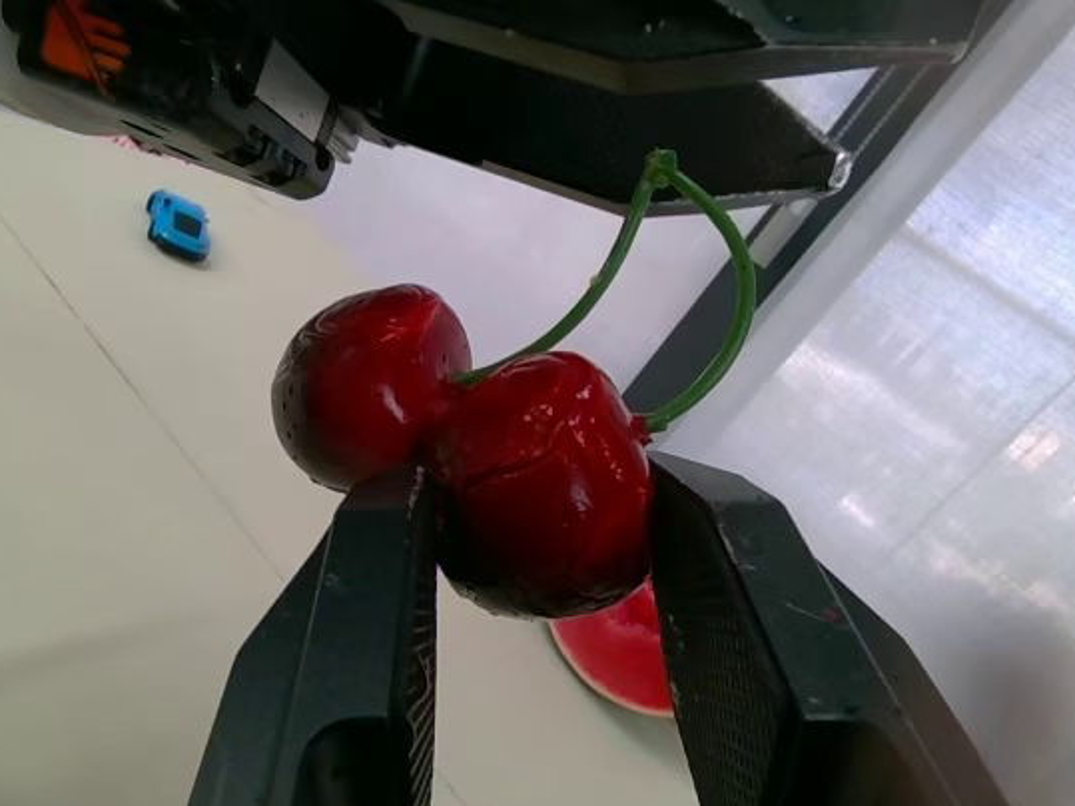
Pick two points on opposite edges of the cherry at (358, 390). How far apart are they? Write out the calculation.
Real size ≈ 3.0 cm
Opposite edges: (306, 472), (424, 287)
Size in pixels = √((424 - 306)² + (472 - 287)²) = 219 px
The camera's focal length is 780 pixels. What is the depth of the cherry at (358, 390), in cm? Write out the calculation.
Depth = focal length × real size / size in pixels = 780 × 3.0 / 219 = 10.7 cm
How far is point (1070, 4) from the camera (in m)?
0.648
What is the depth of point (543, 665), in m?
0.434
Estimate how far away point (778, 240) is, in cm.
73.5
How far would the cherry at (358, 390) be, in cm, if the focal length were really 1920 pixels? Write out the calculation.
Depth = focal length × real size / size in pixels = 1920 × 3.0 / 219 = 26.3 cm
